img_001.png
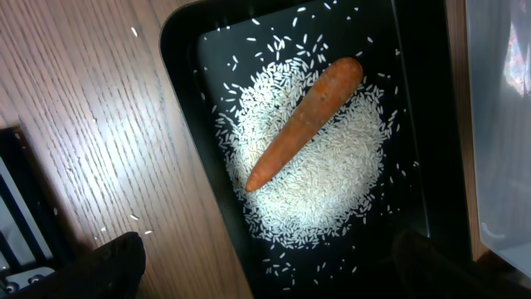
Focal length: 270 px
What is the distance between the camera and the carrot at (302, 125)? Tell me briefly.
20.2 cm, roughly.
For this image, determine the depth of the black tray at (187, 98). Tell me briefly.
19.4 cm, roughly.
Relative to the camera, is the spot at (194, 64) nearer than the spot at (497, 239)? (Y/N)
Y
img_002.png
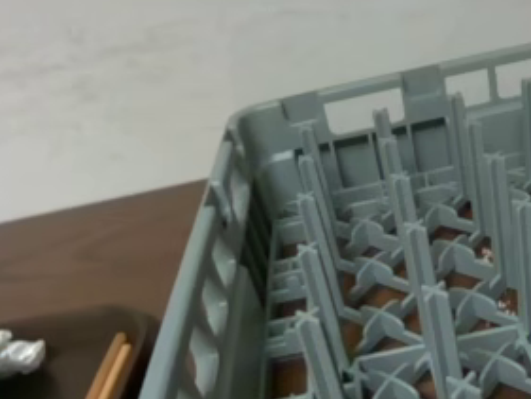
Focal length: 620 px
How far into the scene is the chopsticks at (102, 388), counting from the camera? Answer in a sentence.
It's roughly 37.8 cm from the lens.
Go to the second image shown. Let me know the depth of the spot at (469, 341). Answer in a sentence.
It's roughly 30.6 cm from the lens.
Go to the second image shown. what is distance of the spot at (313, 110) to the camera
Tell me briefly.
Looks like 47.6 cm.
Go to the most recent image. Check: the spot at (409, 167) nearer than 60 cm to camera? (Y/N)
Y
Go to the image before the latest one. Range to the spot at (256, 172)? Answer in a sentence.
It's about 21.6 cm away.
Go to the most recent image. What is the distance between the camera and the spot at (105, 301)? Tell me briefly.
Maybe 48.6 cm.
